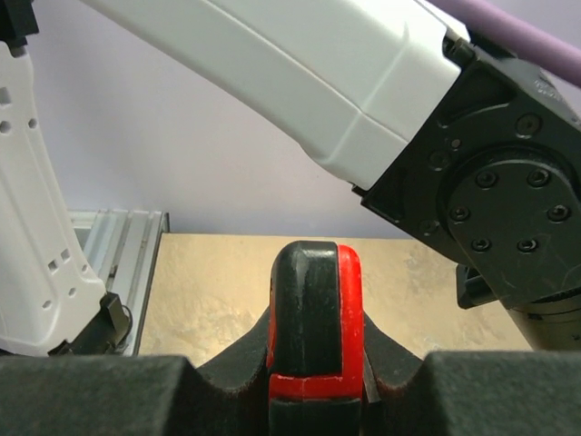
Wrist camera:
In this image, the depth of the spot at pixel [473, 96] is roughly 11 centimeters.
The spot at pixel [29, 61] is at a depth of 21 centimeters.
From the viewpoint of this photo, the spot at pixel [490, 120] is 11 centimeters away.
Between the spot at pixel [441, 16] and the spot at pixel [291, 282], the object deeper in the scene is the spot at pixel [441, 16].
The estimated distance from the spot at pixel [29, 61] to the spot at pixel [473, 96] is 21 centimeters.
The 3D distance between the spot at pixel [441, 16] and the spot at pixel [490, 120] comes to 3 centimeters.
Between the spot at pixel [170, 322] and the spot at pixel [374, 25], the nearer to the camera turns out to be the spot at pixel [374, 25].
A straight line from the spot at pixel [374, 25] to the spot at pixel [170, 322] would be 46 centimeters long.
